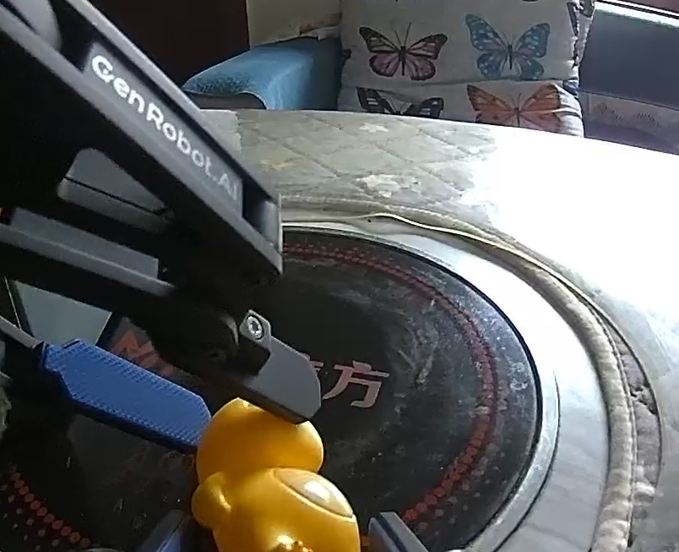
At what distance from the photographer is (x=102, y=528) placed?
6.60 inches

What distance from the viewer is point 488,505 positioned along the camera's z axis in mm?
177

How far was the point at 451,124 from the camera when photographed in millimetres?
499

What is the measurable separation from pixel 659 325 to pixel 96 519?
240 mm

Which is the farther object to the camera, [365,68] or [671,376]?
[365,68]

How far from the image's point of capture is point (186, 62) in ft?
7.241

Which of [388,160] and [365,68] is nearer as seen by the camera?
[388,160]

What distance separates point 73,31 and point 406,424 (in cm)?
16.8

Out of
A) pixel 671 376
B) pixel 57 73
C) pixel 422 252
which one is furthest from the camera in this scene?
pixel 422 252

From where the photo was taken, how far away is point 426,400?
0.219 metres

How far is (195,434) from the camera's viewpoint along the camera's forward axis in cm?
17.7

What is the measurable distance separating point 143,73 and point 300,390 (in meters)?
0.087

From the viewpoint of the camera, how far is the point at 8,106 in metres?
0.069

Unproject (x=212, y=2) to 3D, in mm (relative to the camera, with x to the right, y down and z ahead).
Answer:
(-429, -996, 2084)

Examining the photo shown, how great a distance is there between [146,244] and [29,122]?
3.1cm

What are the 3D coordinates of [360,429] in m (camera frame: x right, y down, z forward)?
(0.007, 0.051, 0.206)

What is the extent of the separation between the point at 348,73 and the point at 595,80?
68.3cm

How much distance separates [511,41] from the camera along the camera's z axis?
1416 millimetres

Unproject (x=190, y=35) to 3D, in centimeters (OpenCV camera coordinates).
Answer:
(-52.3, -90.2, 215.7)

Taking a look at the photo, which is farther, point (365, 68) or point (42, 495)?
point (365, 68)

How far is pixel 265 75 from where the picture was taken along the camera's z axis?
1.278 m

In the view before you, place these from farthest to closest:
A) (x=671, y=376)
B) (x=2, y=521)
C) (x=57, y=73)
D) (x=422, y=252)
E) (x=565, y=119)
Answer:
(x=565, y=119) > (x=422, y=252) > (x=671, y=376) > (x=2, y=521) > (x=57, y=73)

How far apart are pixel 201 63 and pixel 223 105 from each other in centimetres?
109.9
